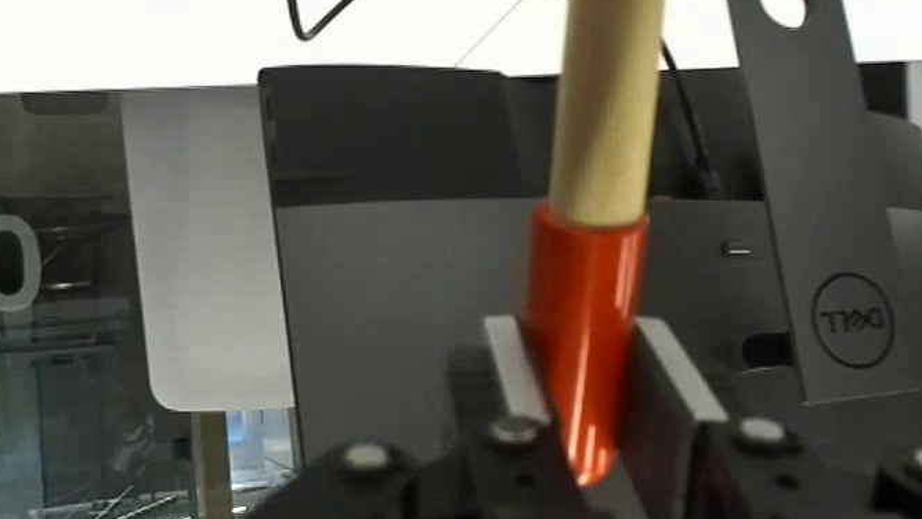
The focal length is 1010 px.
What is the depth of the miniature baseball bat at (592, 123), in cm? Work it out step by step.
True span ≈ 1.4 cm
Opposite edges: (558, 119), (653, 130)
Apparent span = √((653 - 558)² + (130 - 119)²) = 96 px
Depth = focal length × true span / apparent span = 1010 × 1.4 / 96 = 14.7 cm
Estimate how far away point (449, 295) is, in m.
0.552
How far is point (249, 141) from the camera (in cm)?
145.3
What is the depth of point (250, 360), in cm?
147.4
